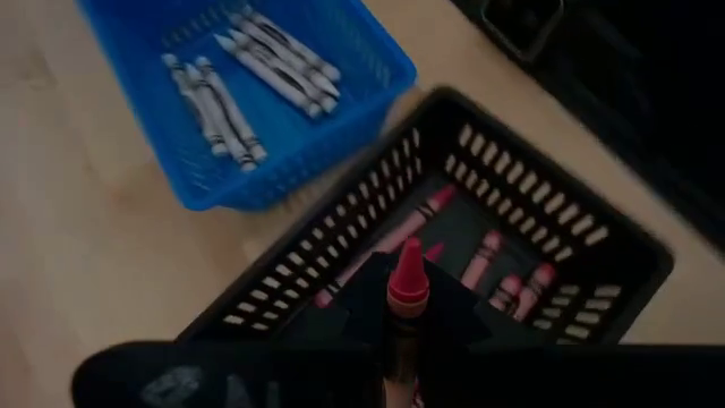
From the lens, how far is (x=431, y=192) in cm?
19.6

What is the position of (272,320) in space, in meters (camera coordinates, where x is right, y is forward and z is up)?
(-0.042, 0.167, -0.052)

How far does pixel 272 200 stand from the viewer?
0.19 metres

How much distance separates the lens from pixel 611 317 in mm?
129

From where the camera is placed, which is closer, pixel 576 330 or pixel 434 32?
pixel 576 330

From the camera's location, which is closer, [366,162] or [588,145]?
[366,162]

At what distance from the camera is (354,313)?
0.222 feet

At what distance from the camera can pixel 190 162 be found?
0.562ft

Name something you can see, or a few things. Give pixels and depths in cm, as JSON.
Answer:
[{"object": "red crayon", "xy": [407, 282], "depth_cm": 8.1}, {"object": "black tray", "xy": [532, 221], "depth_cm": 17.1}]

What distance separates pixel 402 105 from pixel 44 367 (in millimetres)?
233

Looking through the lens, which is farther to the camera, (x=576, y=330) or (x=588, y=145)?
(x=588, y=145)

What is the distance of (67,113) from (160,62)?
2.72 inches

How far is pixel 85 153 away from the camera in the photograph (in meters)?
0.22

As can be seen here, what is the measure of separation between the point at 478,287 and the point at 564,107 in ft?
0.39

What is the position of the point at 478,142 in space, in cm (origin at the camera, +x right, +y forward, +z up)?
(5.1, 16.3, 2.9)

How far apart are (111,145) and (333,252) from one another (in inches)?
6.19

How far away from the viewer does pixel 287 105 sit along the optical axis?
0.22 meters

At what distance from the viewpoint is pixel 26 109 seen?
0.760ft
